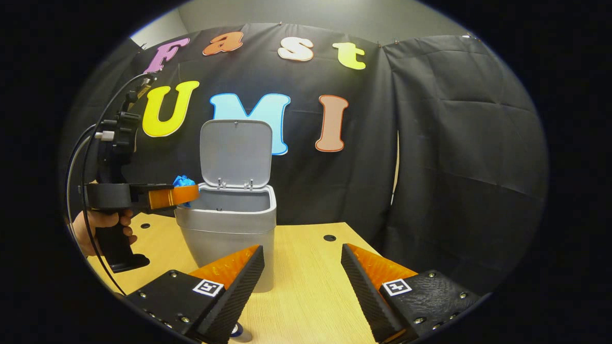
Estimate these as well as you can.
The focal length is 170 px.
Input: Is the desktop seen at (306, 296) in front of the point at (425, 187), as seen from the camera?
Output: Yep.
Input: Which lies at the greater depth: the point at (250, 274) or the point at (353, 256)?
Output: The point at (353, 256).
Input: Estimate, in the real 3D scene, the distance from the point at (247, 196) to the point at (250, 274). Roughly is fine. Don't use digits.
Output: Thirty-six centimetres.
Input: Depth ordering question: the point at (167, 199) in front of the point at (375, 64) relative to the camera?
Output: Yep.
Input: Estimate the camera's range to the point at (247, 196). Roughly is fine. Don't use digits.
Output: Forty-three centimetres.
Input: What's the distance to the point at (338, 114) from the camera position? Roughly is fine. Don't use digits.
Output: Seventy centimetres.
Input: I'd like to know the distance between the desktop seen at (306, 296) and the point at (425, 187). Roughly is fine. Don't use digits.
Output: Sixty-six centimetres.
